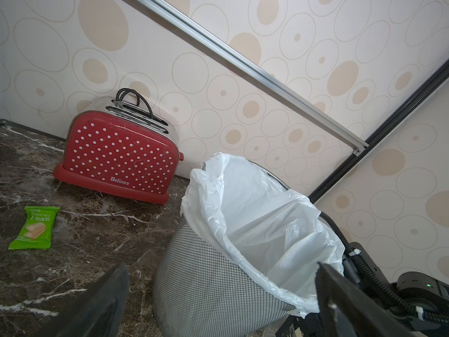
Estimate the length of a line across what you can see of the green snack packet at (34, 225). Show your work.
Real span ≈ 7.7 cm
Edge pixels: (29, 248), (39, 206)
Span in the image = √((39 - 29)² + (248 - 206)²) = 43 px
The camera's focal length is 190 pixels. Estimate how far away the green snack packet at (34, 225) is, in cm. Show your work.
Distance from the camera = focal length × real span / span in the image = 190 × 7.7 / 43 = 34.0 cm
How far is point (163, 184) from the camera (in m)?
0.524
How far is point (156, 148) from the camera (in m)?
0.468
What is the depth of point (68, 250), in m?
0.369
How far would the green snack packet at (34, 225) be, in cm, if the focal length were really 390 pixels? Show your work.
Distance from the camera = focal length × real span / span in the image = 390 × 7.7 / 43 = 69.8 cm
